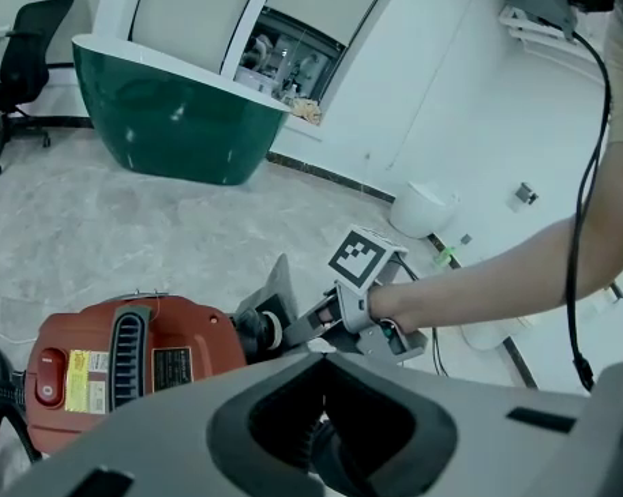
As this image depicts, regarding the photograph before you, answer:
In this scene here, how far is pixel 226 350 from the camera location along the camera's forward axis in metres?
0.198

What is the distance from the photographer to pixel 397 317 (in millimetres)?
211

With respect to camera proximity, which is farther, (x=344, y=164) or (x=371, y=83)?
(x=344, y=164)

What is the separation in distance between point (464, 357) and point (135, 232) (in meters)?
1.829

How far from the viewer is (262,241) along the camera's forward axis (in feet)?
3.209

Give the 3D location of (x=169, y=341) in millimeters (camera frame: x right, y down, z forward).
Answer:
(-146, 94, 179)

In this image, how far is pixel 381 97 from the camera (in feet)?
4.929

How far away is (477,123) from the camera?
163.6cm

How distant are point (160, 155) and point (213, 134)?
0.986 ft

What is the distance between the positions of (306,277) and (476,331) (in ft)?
3.849

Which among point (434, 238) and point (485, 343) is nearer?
point (485, 343)

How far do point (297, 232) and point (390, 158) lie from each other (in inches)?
58.17

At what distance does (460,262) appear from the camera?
1815mm

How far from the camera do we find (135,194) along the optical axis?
2.672 feet

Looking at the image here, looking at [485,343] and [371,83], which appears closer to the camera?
[485,343]

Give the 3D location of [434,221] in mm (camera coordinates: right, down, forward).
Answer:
(1164, -266, 1785)

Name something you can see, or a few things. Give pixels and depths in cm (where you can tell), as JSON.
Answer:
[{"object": "office chair", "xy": [17, 71]}, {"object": "green counter", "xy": [173, 117], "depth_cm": 74.5}, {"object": "red vacuum cleaner", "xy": [124, 365]}]

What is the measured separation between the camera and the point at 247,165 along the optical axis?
1.128m
